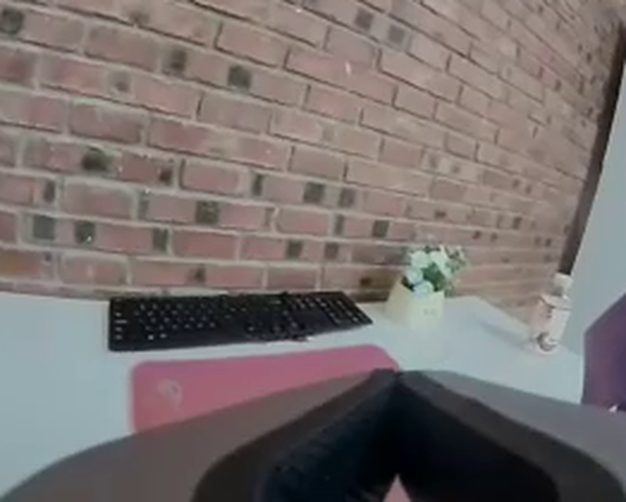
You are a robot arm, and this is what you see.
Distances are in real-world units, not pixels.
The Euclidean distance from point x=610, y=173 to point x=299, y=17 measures 123.2 cm.
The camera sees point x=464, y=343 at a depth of 68.8 cm.
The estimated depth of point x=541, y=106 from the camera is 87.4 cm.
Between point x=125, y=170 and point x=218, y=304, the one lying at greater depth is point x=218, y=304.
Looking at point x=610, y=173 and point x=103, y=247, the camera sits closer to point x=103, y=247.
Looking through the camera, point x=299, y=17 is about 54.6 cm away.
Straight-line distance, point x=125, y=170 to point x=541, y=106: 107.3 cm.
